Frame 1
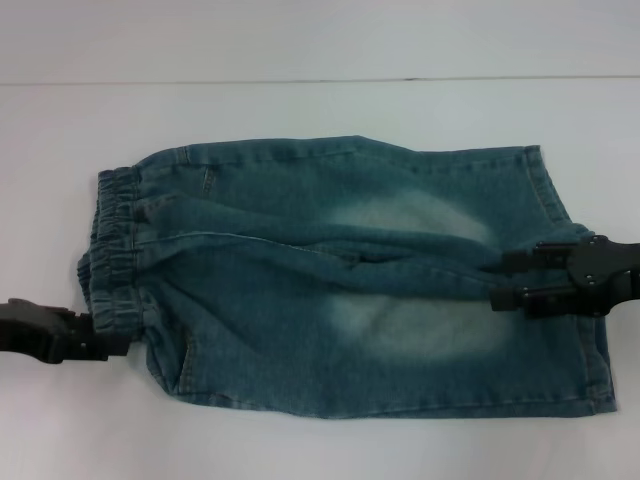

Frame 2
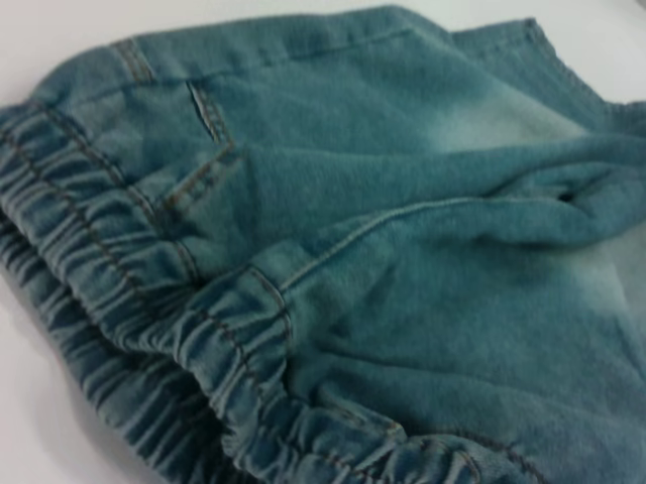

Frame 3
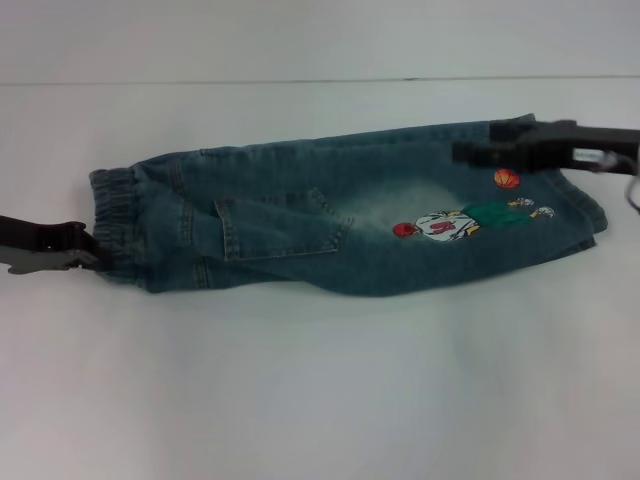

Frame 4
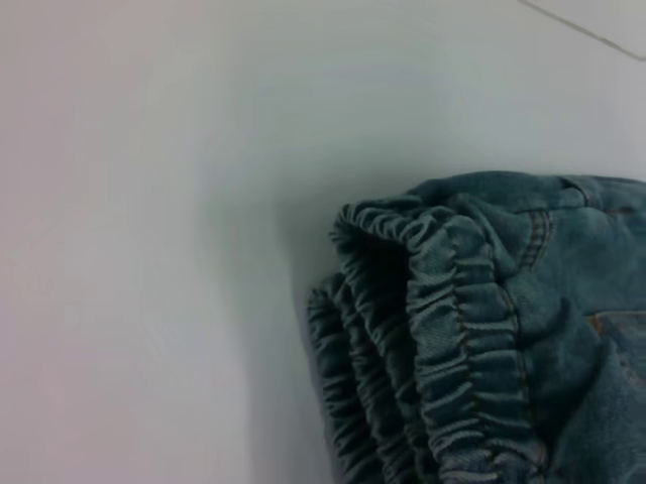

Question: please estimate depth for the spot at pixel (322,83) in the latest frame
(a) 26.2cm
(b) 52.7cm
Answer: a

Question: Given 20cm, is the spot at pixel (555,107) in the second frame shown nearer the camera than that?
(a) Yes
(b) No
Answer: b

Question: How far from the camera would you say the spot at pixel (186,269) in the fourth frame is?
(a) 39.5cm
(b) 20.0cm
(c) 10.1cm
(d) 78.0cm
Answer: b

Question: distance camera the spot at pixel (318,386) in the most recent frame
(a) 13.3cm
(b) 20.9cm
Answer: b

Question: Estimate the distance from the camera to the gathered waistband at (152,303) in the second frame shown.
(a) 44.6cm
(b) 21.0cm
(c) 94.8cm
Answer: b

